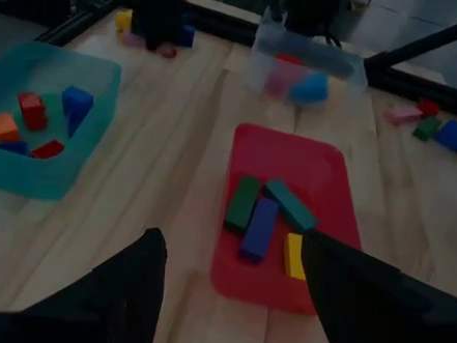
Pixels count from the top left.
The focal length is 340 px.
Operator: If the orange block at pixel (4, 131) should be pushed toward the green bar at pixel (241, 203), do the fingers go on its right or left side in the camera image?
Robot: left
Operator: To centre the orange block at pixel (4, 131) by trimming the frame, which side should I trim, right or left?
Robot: right
